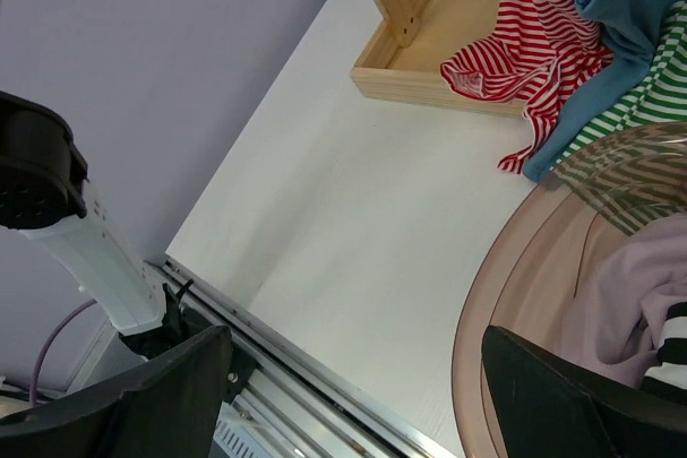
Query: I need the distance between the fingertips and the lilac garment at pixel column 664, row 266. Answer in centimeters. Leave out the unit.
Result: 31.4
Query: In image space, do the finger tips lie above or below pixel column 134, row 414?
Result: Above
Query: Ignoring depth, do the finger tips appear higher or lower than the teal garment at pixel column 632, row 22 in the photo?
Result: Lower
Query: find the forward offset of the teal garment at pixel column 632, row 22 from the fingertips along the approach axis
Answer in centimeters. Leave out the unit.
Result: 29.5
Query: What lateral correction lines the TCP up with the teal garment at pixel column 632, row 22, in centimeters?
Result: 21.7 right
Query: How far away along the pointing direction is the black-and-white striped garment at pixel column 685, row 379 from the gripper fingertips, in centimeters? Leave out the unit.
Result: 5.2
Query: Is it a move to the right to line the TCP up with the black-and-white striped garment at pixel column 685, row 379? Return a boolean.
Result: True
